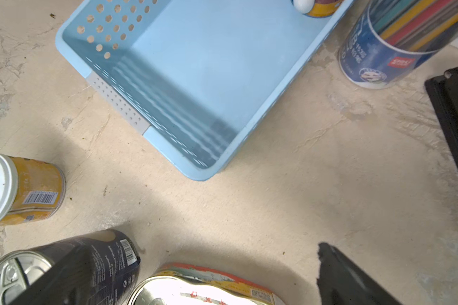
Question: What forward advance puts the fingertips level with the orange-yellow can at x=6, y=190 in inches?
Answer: About 4 inches

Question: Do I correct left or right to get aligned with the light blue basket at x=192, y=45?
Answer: Left

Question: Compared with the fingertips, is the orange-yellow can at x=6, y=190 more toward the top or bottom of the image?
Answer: Top

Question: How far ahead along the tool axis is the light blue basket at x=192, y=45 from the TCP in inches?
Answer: About 10 inches

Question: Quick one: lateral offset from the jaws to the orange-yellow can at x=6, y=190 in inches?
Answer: Left by 7 inches

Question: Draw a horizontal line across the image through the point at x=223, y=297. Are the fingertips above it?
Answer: Yes

